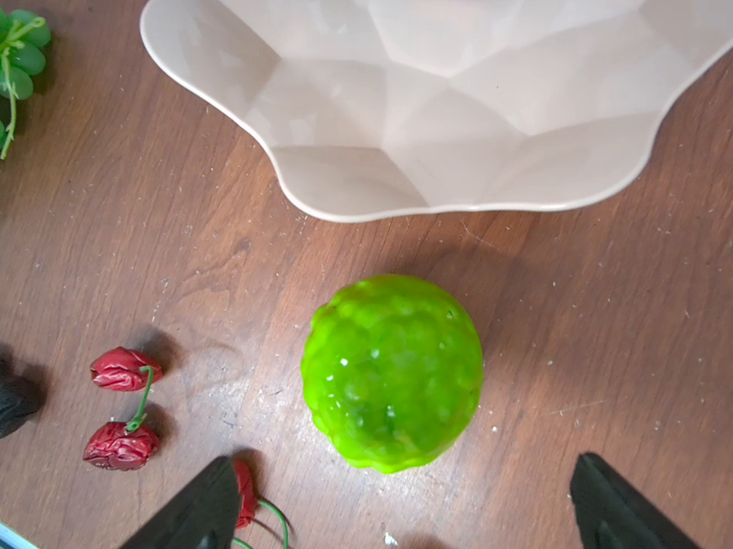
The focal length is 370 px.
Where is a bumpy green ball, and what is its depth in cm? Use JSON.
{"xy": [391, 370], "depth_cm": 12.7}
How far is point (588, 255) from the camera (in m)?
0.184
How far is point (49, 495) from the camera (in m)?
0.227
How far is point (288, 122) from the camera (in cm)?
16.5
